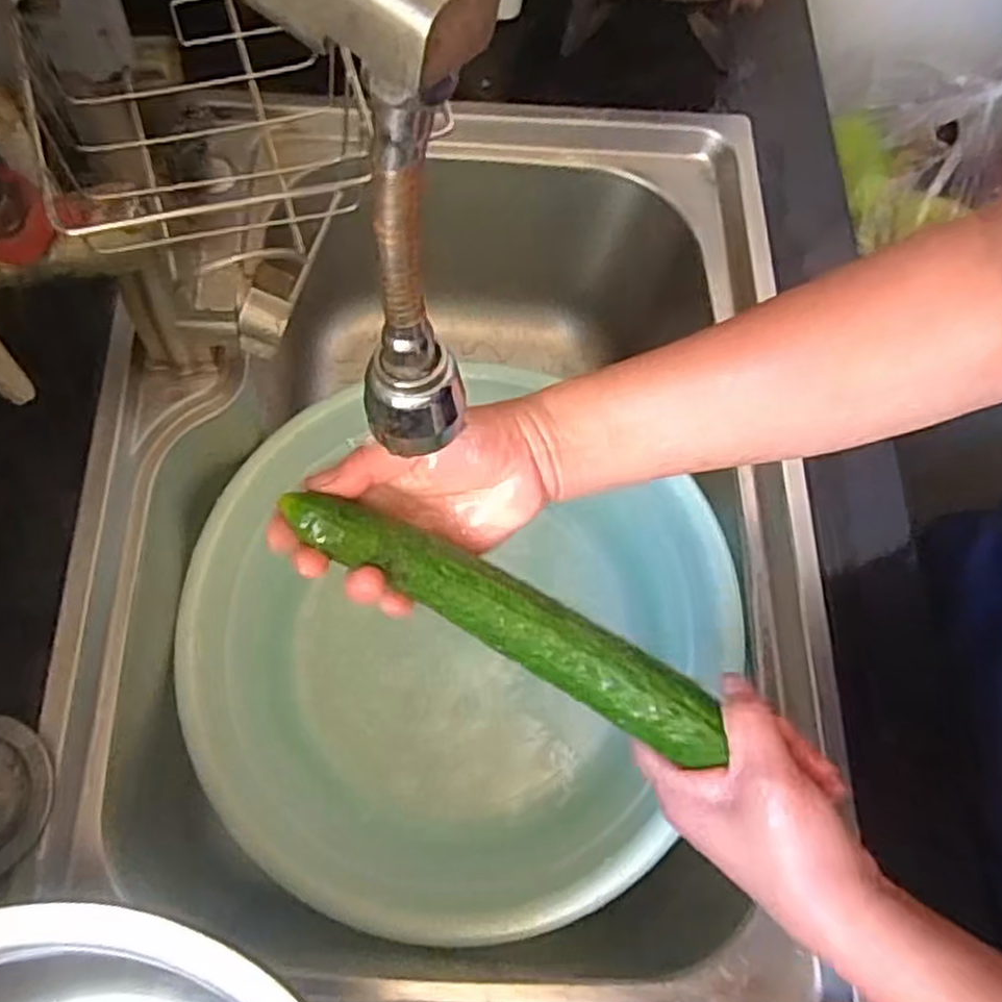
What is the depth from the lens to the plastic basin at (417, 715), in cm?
55.3
